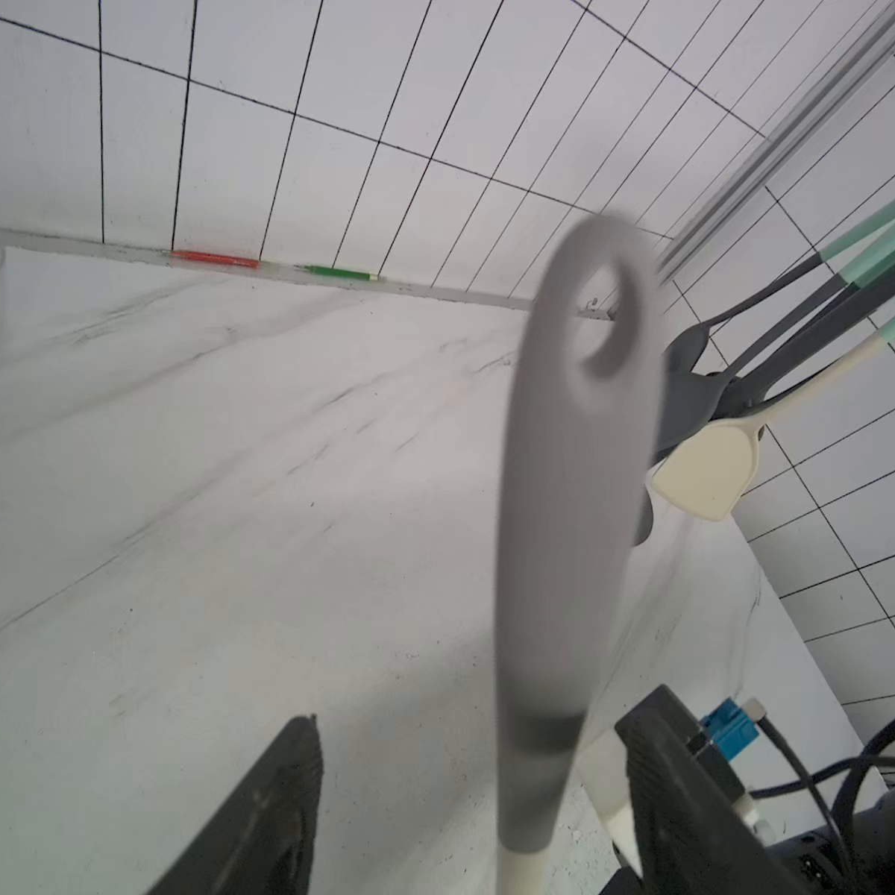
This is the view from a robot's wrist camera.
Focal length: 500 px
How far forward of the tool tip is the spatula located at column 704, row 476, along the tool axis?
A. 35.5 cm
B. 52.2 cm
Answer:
A
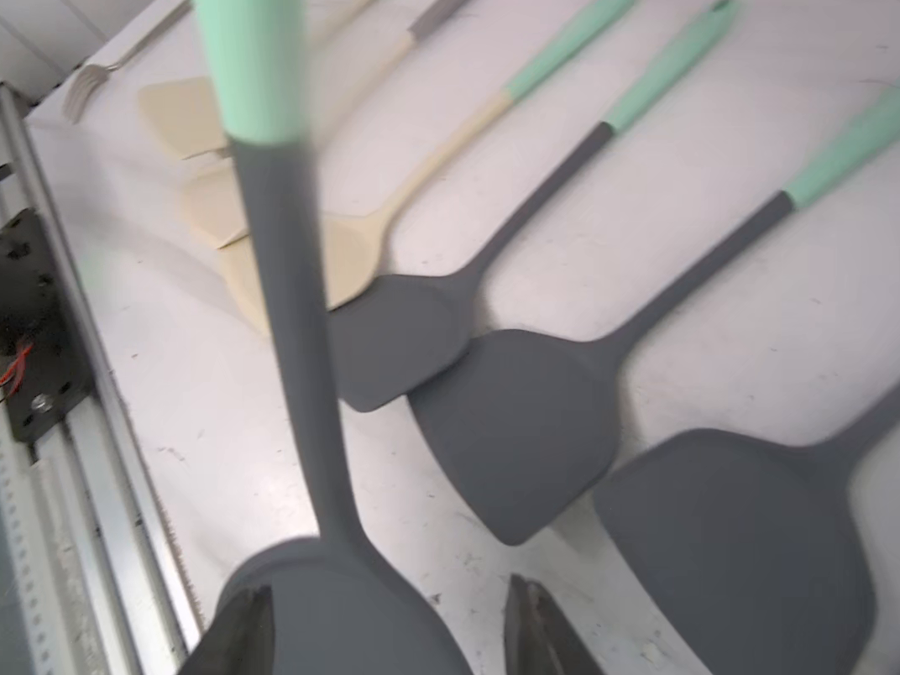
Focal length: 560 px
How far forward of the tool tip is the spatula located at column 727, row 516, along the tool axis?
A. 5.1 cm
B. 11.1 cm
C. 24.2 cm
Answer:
B
